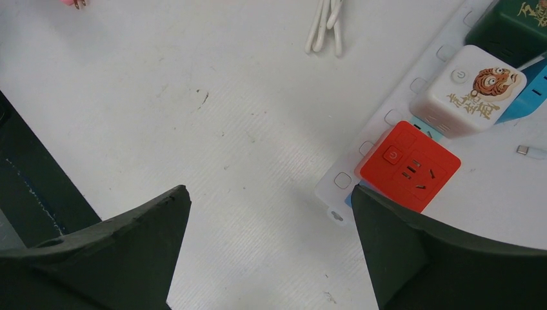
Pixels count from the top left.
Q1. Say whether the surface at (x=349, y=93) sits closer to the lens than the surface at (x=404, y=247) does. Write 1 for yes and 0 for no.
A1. 0

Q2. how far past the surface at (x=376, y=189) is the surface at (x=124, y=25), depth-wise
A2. 17.7 cm

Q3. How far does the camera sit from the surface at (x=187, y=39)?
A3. 38.2 cm

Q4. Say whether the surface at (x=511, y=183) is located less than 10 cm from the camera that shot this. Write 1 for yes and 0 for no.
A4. 0

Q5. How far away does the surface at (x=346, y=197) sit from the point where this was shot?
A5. 29.0 cm

